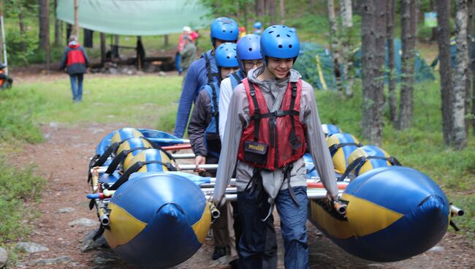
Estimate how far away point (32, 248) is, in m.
6.832
